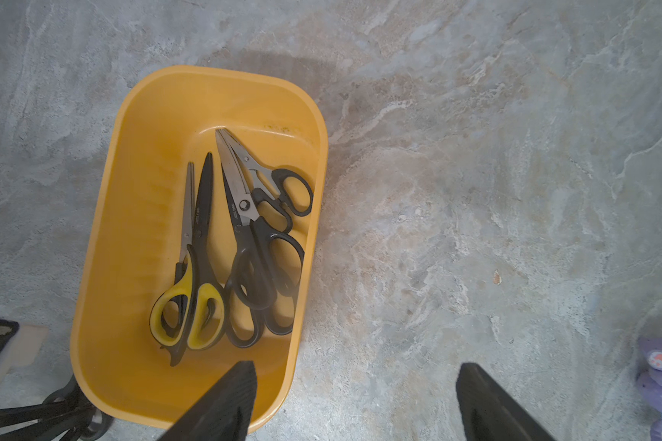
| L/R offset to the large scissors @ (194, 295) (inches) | left: 5.9 |
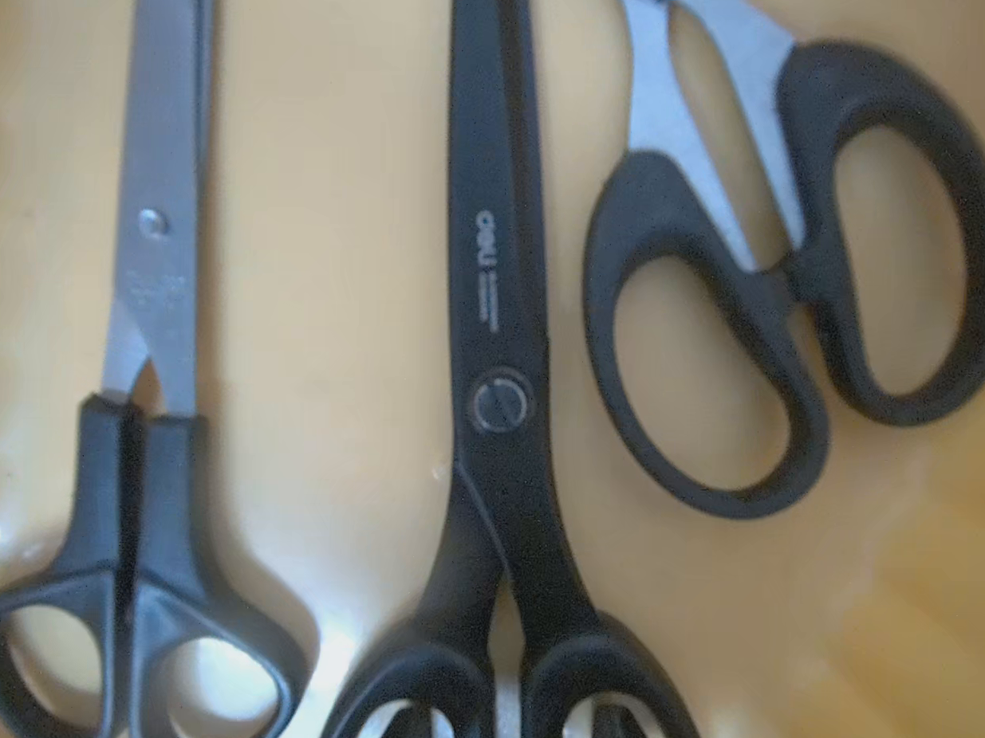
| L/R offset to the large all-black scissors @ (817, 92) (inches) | right: 1.6 |
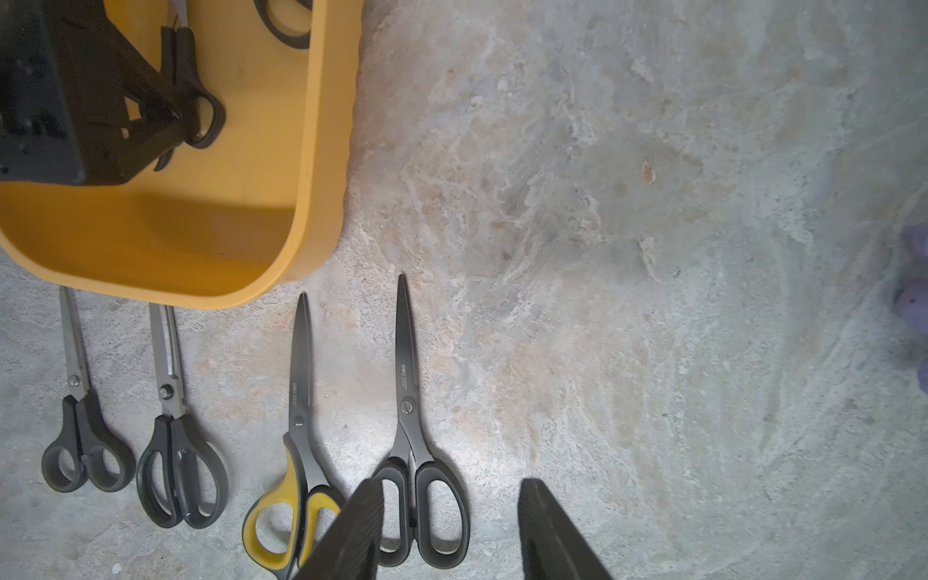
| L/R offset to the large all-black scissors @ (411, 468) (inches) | left: 1.0 |
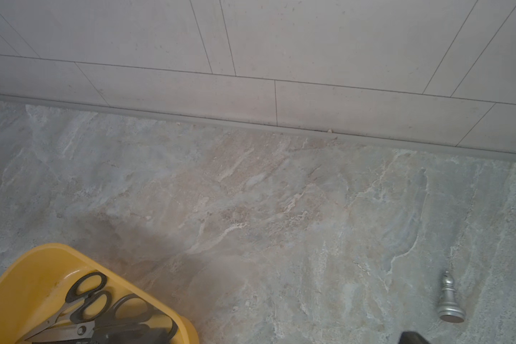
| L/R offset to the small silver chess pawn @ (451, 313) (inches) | right: 7.7 |
